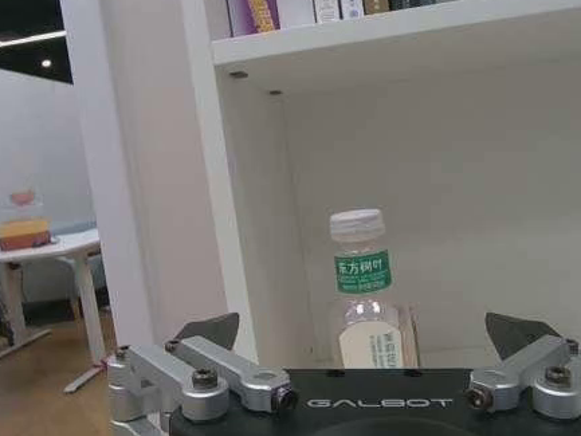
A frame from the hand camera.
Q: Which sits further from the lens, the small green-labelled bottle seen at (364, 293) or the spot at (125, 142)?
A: The spot at (125, 142) is deeper.
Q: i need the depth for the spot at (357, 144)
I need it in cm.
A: I'd estimate 62.4 centimetres.
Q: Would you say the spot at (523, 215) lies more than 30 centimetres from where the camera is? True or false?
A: true
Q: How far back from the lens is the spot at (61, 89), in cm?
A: Around 502.2 centimetres.
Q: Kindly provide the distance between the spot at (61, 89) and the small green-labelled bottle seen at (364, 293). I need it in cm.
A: I get 526.6 centimetres.
